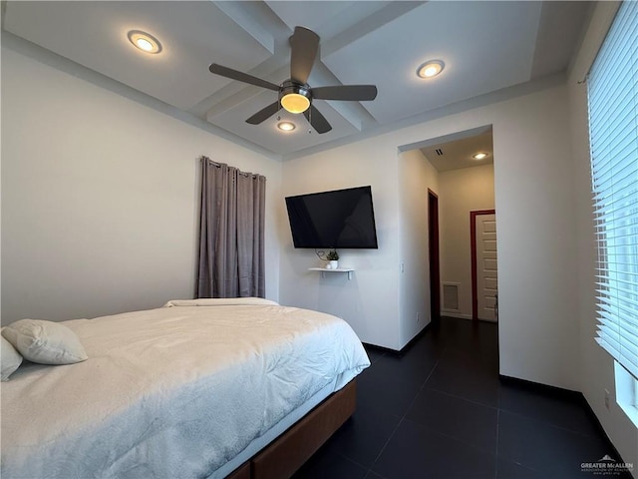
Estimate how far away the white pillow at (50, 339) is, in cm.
109.2
